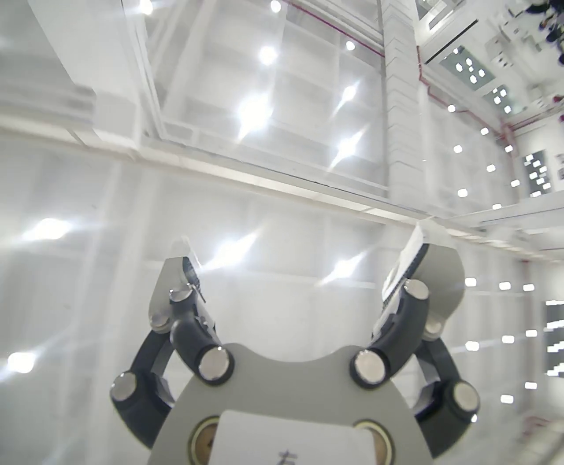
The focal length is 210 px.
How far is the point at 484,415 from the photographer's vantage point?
10.457 feet

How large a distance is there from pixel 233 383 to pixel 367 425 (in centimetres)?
3.3

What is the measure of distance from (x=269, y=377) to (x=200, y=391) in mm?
19

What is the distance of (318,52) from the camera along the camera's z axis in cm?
348.3

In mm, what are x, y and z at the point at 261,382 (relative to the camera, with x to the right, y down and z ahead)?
(-7, 42, 53)

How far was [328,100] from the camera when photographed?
3335 mm

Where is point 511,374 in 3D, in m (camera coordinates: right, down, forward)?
(4.345, 2.962, 3.664)

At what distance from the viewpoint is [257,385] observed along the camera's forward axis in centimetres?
5.2

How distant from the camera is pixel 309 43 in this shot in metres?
3.423

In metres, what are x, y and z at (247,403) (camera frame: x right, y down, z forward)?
(-0.010, 0.044, 0.049)

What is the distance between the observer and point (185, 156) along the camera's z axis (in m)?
2.110

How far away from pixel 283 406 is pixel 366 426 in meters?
0.019

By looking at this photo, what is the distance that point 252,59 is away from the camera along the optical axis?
9.665ft

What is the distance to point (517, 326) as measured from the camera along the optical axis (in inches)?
160.26

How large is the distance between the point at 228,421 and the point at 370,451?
3.1cm

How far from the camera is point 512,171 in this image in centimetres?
493.0
